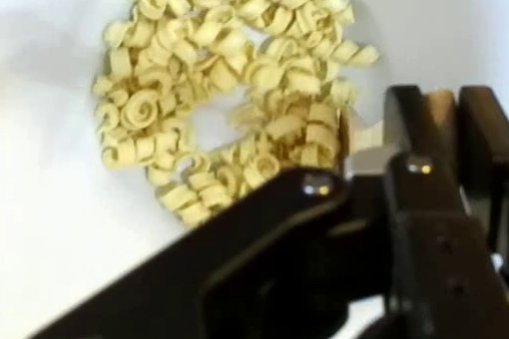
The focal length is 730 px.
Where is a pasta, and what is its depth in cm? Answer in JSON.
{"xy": [210, 62], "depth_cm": 42.2}
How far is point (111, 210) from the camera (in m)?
0.412
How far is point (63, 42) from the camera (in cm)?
37.6
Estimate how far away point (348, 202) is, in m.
0.122
